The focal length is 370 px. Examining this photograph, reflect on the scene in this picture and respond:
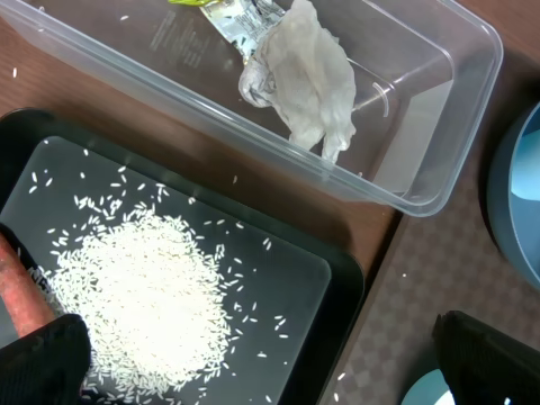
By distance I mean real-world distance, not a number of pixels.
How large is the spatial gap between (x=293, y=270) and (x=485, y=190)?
194 mm

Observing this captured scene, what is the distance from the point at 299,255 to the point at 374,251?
6.6cm

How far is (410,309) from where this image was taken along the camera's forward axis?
317 millimetres

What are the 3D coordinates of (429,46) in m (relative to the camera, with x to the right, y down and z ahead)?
(0.112, -0.110, 0.259)

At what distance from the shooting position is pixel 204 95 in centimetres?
28.8

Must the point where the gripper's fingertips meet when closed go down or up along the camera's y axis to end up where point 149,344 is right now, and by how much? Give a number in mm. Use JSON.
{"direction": "down", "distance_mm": 73}

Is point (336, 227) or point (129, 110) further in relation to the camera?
point (336, 227)

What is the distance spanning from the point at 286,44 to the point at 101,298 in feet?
0.725

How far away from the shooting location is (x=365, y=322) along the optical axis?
0.307 metres

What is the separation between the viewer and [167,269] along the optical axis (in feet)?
0.903

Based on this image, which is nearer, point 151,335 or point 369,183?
point 369,183

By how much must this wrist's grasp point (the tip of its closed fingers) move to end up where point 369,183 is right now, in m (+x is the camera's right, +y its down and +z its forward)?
(0.060, -0.044, 0.116)

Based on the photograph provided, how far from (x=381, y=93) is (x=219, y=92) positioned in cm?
14.1

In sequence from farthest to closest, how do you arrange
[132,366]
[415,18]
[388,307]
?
1. [388,307]
2. [132,366]
3. [415,18]

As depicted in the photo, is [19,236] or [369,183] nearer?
[369,183]

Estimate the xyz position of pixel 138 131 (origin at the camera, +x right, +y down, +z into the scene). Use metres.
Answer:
(-0.101, -0.055, 0.278)

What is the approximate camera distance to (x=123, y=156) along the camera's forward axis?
10.51 inches

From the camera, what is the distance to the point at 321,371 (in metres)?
0.275

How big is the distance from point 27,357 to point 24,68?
268 mm

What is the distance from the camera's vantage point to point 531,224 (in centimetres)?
34.1

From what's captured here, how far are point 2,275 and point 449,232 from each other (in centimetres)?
35.0

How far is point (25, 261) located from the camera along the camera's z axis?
255mm

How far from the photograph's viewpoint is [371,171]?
315 millimetres

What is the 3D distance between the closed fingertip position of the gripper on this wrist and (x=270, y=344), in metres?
0.211

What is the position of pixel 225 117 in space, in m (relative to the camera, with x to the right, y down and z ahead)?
(-0.025, -0.047, 0.203)

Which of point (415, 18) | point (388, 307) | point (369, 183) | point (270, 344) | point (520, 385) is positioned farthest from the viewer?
point (388, 307)

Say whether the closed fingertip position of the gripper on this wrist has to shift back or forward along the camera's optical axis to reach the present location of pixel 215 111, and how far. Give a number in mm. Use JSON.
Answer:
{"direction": "forward", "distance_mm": 107}
